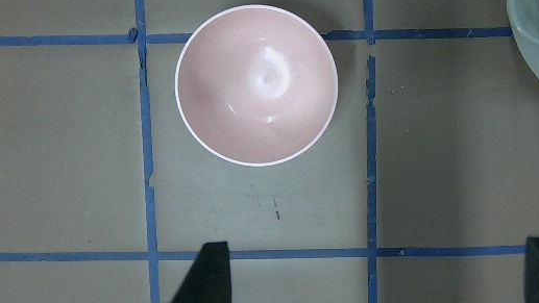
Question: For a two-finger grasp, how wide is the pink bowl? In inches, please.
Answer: ~5.7 in

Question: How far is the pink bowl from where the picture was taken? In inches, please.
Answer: ~19.8 in

